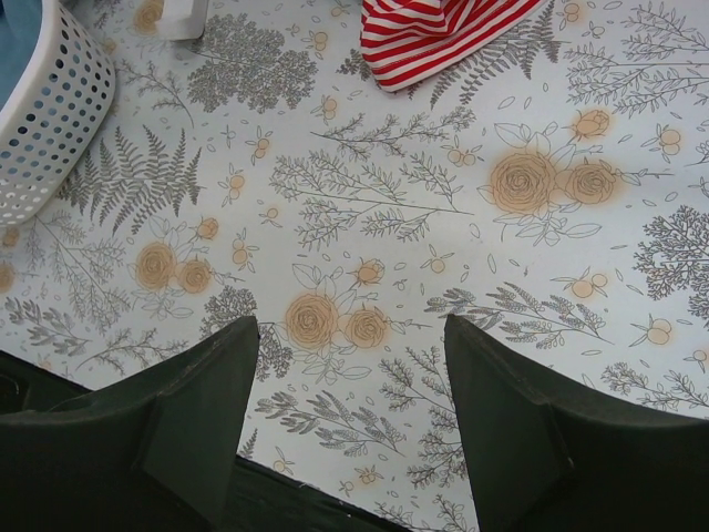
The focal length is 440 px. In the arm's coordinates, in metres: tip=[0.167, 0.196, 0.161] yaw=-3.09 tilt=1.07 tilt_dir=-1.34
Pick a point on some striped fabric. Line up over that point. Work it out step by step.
Striped fabric: pixel (412, 38)
Where the gripper would land: (421, 336)
Error right in the picture ≈ 0.003 m
Error up in the picture ≈ 0.200 m
Picture right, in the arm's axes = (cos(yaw), sin(yaw)) = (cos(-3.09), sin(-3.09)) = (-0.999, -0.052)
Picture up, in the arm's axes = (-sin(yaw), cos(yaw)) = (0.052, -0.999)
Move = error right × picture right + error up × picture up = 0.003 × (-0.999, -0.052) + 0.200 × (0.052, -0.999) = (0.007, -0.200) m
New position = tip + move = (0.167, 0.196) + (0.007, -0.200) = (0.174, -0.004) m
Length of the move = √(0.007² + (-0.200)²) = 0.200 m
Already lined up (within 0.02 m)? 0.200 ≥ 0.02, so no
